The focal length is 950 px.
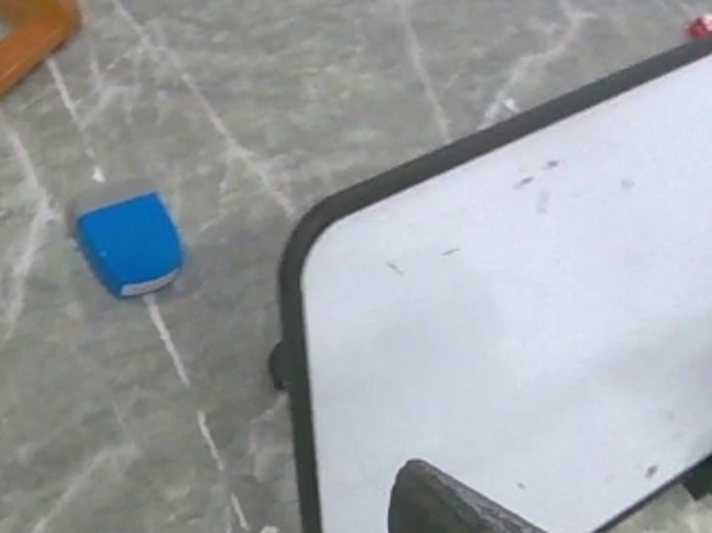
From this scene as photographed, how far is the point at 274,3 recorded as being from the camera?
59.0 cm

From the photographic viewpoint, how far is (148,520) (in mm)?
391

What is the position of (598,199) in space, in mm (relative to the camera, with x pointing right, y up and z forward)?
(77, 21, 340)

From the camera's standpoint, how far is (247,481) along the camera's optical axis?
0.417m

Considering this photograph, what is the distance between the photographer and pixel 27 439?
39.1 cm

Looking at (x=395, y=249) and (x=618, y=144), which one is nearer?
(x=395, y=249)

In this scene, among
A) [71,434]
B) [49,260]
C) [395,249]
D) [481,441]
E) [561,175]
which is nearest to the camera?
[395,249]

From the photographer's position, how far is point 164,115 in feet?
1.685

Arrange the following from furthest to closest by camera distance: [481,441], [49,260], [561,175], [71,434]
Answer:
[49,260], [71,434], [481,441], [561,175]

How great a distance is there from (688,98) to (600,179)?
44mm

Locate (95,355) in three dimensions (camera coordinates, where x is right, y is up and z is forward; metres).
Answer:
(-0.119, -0.041, 0.423)

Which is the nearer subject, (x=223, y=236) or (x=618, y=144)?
(x=618, y=144)

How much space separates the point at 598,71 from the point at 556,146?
1.177 feet

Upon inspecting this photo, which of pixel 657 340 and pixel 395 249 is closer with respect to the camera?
pixel 395 249

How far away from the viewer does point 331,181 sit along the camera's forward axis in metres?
0.529

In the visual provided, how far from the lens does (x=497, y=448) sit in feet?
1.168

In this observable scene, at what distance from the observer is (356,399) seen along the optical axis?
0.295m

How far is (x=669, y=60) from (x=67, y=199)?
27.3cm

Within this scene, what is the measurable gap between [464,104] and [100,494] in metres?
0.327

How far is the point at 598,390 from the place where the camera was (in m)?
0.388

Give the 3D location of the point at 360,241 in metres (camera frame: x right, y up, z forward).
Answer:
(0.000, 0.007, 0.272)

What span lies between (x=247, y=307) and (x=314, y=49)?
18.6 cm
